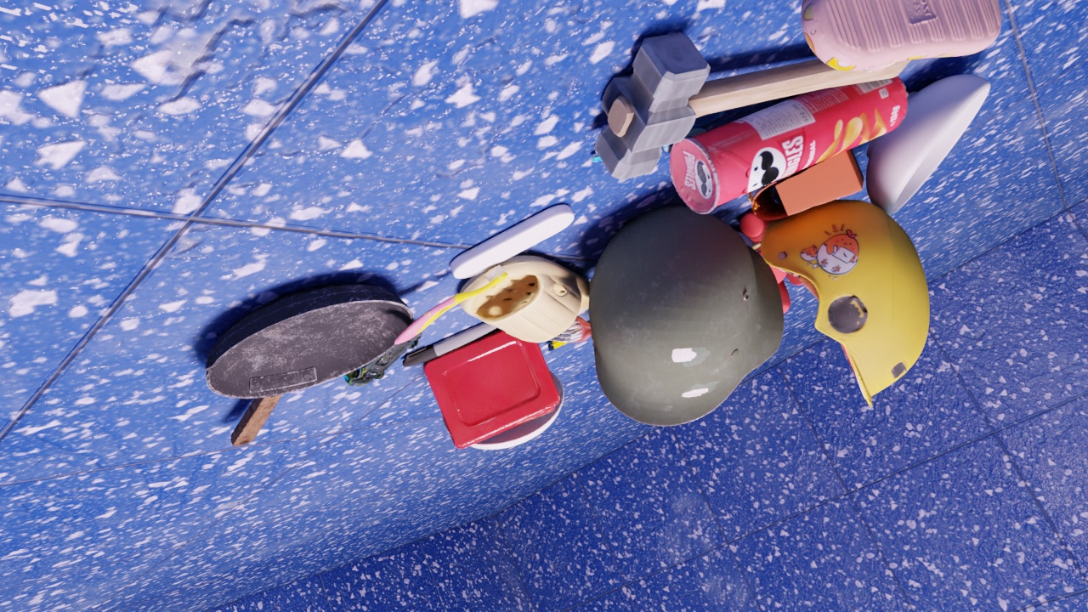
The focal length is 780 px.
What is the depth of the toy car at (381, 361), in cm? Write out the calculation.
Edges: (345, 381), (420, 336)
Actual size across the view: about 10.0 cm
Apparent size = sqrt((420 - 345)^2 + (381 - 336)^2) = 87 px
Distance = focal length * actual size / apparent size = 780 * 10.0 / 87 = 89.7 cm
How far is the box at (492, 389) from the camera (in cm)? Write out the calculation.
Edges: (446, 428), (558, 379)
Actual size across the view: about 16.4 cm
Apparent size = sqrt((558 - 446)^2 + (428 - 379)^2) = 122 px
Distance = focal length * actual size / apparent size = 780 * 16.4 / 122 = 104.9 cm
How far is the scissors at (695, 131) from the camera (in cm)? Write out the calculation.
Edges: (592, 155), (732, 113)
Actual size across the view: about 13.2 cm
Apparent size = sqrt((732 - 592)^2 + (155 - 113)^2) = 146 px
Distance = focal length * actual size / apparent size = 780 * 13.2 / 146 = 70.5 cm
